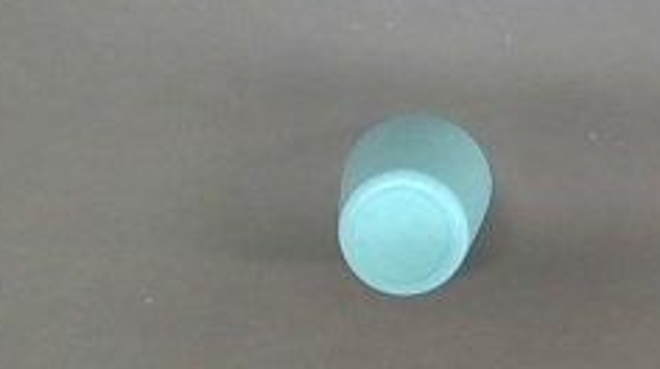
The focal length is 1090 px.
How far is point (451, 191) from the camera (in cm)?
47.2
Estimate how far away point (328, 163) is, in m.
0.553
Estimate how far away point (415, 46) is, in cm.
54.4
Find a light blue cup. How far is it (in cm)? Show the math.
Location: (412, 174)
Opposite edges: (344, 172), (474, 237)
Apparent span = sqrt((474 - 344)**2 + (237 - 172)**2) = 145 px
Real span ~ 6.8 cm
Distance from the camera = focal length * real span / apparent span = 1090 * 6.8 / 145 = 51.1 cm
